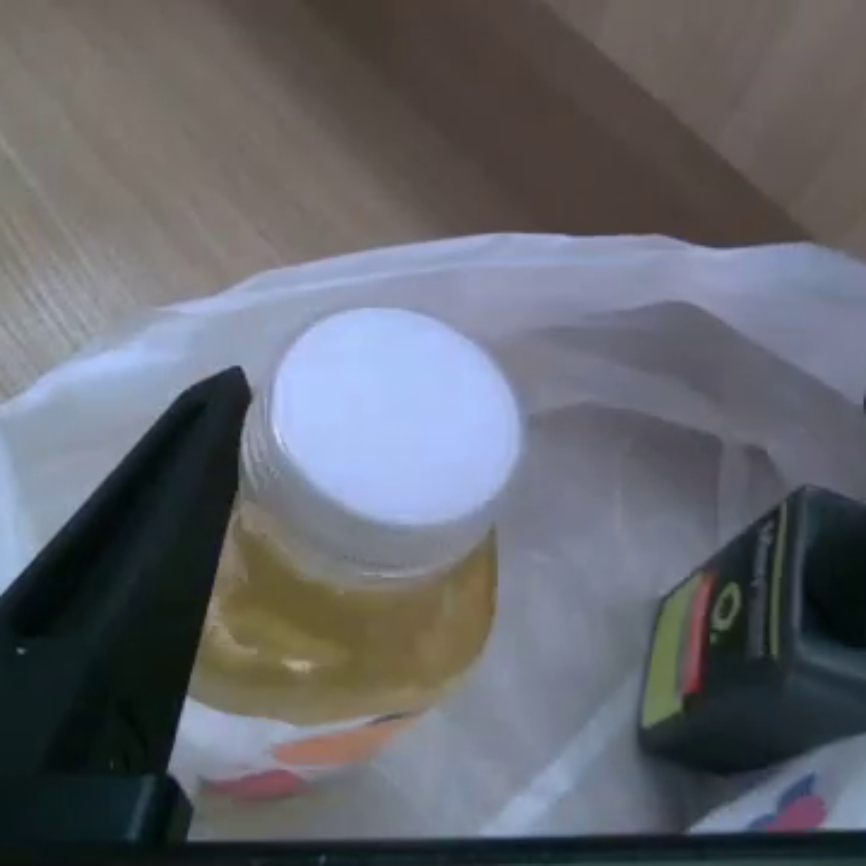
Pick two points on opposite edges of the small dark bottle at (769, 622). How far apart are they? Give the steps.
Actual span ≈ 5.9 cm
Edges: (734, 542), (823, 744)
Span in pixels = √((823 - 734)² + (744 - 542)²) = 221 px
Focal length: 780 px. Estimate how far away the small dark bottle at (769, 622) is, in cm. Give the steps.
Depth = focal length · actual span / span in pixels = 780 · 5.9 / 221 = 20.8 cm
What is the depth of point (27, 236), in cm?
31.8
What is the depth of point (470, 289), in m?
0.233
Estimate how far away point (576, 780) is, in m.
0.254
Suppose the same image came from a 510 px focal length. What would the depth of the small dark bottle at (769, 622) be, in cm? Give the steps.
Depth = focal length · actual span / span in pixels = 510 · 5.9 / 221 = 13.6 cm
